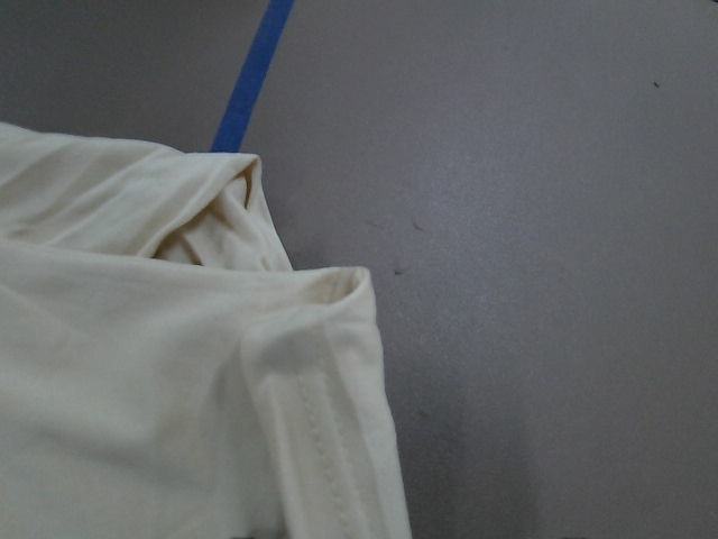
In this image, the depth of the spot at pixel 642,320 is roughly 203mm.
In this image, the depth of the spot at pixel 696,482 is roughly 180mm.
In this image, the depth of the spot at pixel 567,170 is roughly 226mm.
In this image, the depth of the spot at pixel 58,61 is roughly 197mm.
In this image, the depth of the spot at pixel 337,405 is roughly 151mm.
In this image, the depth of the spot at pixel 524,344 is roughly 189mm.
